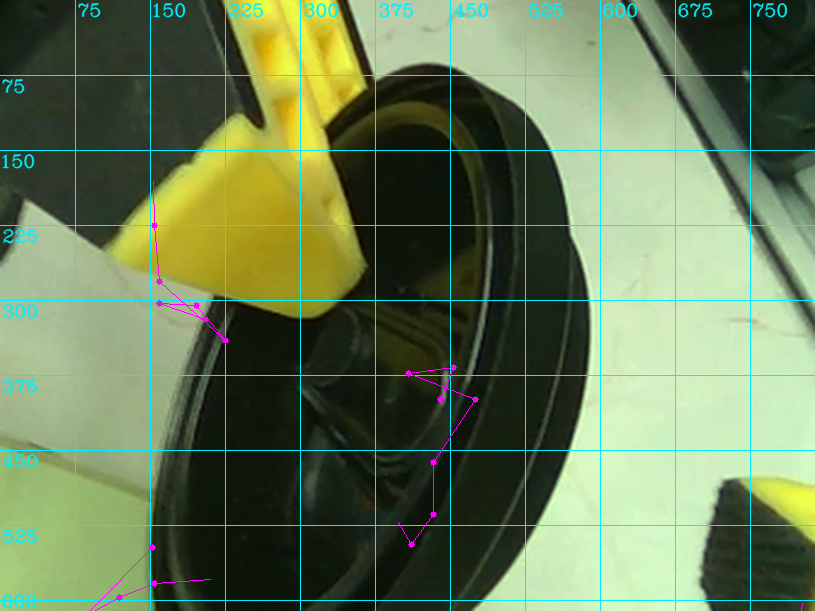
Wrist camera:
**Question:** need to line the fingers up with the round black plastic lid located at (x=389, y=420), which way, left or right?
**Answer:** Right.

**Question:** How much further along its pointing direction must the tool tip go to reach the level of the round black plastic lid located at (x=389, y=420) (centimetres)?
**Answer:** 5 centimeters.

